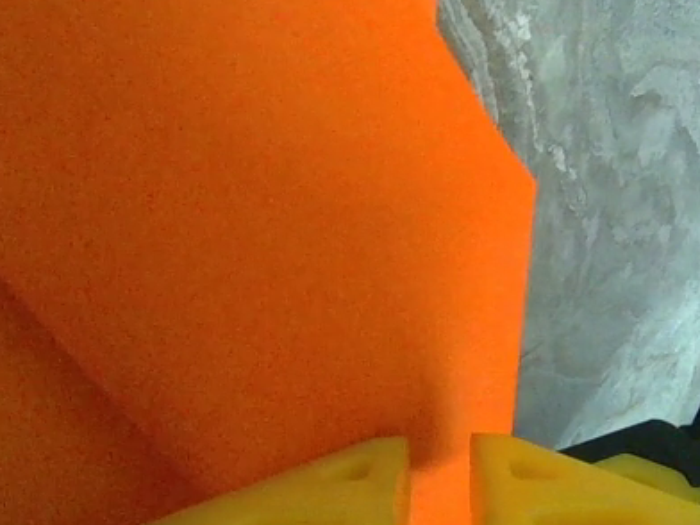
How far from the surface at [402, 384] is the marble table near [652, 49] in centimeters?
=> Around 11.1 cm.
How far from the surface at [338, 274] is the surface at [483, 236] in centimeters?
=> Around 2.5 cm.
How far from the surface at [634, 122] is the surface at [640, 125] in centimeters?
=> Around 0.5 cm.
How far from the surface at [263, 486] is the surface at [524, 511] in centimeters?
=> Around 2.8 cm.
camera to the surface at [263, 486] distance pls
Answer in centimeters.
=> Around 7.8 cm.
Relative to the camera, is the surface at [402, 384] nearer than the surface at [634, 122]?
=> Yes.
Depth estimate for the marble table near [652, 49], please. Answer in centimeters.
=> Around 15.4 cm.
